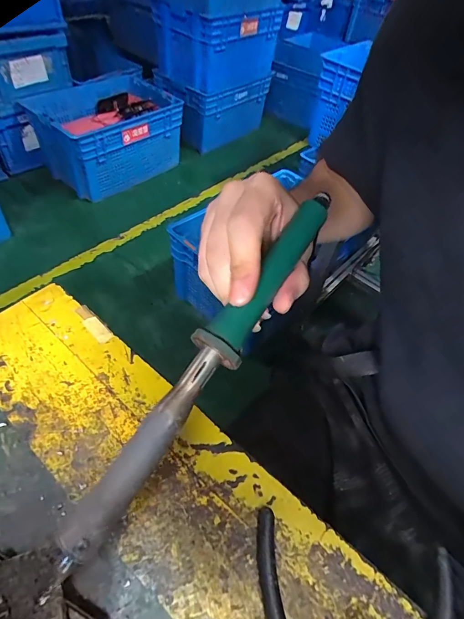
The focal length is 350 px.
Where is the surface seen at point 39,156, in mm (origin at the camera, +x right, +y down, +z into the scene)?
(-824, -657, 1509)

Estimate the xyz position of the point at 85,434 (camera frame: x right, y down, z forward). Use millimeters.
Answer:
(-99, 84, 237)

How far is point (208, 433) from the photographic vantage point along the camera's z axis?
245mm

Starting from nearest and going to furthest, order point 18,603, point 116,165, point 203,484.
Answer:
point 18,603, point 203,484, point 116,165

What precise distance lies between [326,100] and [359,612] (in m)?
1.496

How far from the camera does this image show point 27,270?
4.584ft

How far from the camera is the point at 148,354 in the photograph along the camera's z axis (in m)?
1.108

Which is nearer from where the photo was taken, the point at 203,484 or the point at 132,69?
the point at 203,484

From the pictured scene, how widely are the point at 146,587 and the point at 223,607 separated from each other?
0.139 feet

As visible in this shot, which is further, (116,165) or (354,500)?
(116,165)

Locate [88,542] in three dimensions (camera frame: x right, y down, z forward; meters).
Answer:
(-0.069, 0.112, 0.169)

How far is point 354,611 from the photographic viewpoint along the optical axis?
19.2 centimetres

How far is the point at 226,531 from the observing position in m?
0.210

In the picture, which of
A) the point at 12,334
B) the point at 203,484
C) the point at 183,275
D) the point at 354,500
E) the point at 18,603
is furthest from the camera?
the point at 183,275

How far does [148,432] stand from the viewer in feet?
0.619

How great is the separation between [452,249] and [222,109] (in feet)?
6.132

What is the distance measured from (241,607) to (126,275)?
1248mm

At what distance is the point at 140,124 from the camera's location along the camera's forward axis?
4.757 feet

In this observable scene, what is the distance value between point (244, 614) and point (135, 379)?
0.511 ft

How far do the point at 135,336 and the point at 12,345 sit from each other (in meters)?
0.847

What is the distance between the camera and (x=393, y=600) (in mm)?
196

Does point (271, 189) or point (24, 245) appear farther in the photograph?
point (24, 245)

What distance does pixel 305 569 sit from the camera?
0.661 feet
